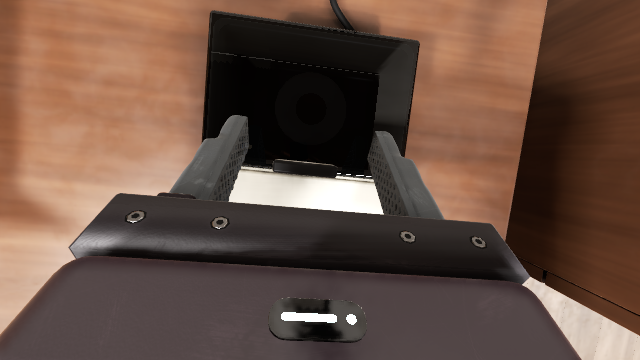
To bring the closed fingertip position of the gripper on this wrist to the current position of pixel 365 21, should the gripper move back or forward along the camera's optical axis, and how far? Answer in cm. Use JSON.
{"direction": "forward", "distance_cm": 9.8}

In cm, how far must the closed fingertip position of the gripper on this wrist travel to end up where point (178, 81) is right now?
16.9

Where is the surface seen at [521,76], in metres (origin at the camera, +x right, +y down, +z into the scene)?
(0.206, -0.106, 0.277)

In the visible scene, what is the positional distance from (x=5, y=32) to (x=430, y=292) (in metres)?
0.380

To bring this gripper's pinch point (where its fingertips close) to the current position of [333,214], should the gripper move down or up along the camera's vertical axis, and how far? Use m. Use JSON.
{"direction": "down", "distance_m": 0.035}

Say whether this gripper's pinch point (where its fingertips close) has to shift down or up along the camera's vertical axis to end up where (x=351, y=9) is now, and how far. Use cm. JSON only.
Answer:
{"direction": "up", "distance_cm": 13.7}

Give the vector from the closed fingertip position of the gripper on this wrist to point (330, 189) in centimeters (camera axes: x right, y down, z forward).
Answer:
(1.3, 3.2, 3.6)

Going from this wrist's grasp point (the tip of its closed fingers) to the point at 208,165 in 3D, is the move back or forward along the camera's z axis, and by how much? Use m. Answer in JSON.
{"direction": "back", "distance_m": 0.052}

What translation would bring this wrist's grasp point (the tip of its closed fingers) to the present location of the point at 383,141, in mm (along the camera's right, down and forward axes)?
(40, 4, -13)

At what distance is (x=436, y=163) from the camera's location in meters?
0.280

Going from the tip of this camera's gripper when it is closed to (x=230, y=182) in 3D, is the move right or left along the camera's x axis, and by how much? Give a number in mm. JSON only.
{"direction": "left", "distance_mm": 35}

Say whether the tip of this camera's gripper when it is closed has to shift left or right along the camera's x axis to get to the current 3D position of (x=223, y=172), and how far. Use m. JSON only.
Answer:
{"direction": "left", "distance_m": 0.034}

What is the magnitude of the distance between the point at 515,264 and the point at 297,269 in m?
0.058

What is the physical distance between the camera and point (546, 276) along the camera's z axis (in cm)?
34.4

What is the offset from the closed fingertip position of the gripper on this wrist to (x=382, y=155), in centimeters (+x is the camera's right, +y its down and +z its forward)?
(3.7, 1.2, -2.3)

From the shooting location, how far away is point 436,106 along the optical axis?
27.3 cm

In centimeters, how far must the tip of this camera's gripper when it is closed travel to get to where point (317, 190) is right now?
4.8

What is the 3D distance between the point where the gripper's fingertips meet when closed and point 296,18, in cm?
15.8

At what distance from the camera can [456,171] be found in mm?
282

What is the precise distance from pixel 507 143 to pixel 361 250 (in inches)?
11.37
